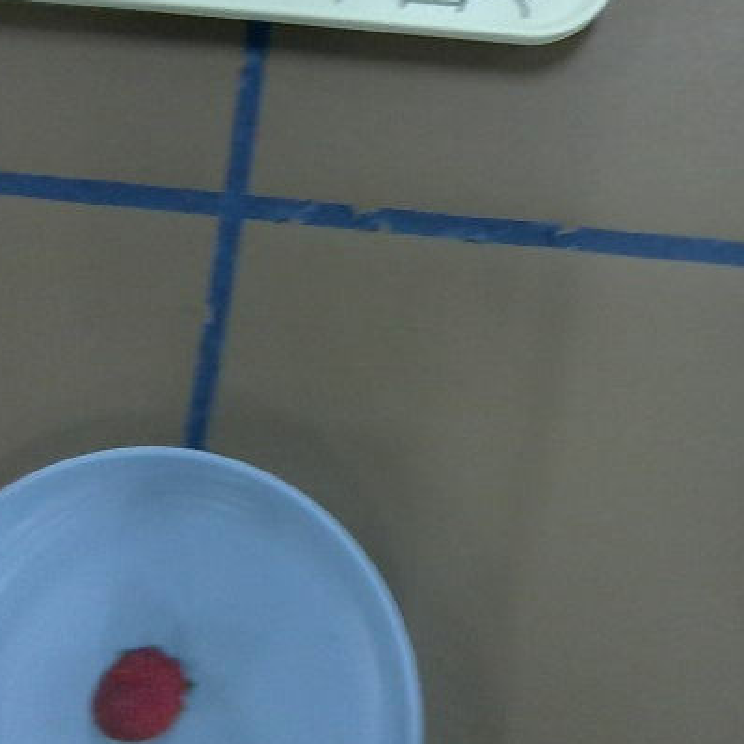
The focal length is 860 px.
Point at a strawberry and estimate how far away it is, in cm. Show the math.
Pixel: (140, 689)
Opposite edges: (104, 673), (174, 720)
Apparent span = sqrt((174 - 104)^2 + (720 - 673)^2) = 84 px
Actual span ≈ 3.1 cm
Distance from the camera = focal length * actual span / apparent span = 860 * 3.1 / 84 = 31.7 cm
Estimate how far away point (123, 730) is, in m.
0.304
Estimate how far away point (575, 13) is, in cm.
34.6
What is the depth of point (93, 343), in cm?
34.2
